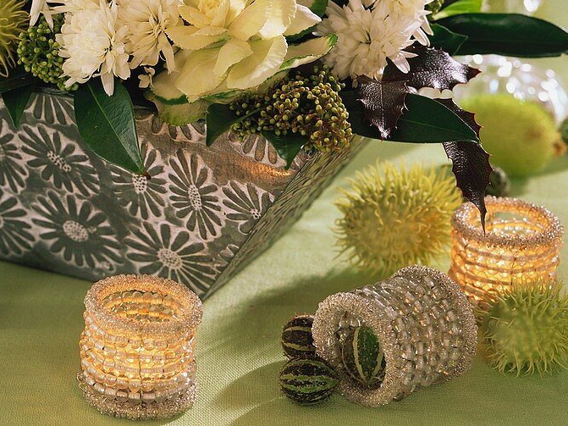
Give me the depth of the surface at (35, 186).
859 mm
the depth at the silver beaded votive holder located at (402, 332)?
767 mm
How far off is the cream ornamental cabbage located at (234, 35) from the silver beaded votive holder located at (402, 332)?
150 mm
I'm wondering how far the surface at (540, 44) is from the surface at (35, 186).
257 mm
How far is the surface at (68, 293) located from the surface at (286, 104)?
179 mm
At what distance from the camera does the cream ornamental cabbage located at (234, 35) appear?
760 mm
What's the range from the camera to the surface at (540, 44)?
855 mm
For this image, is the surface at (68, 293) less than 2000 mm away from the camera?
yes
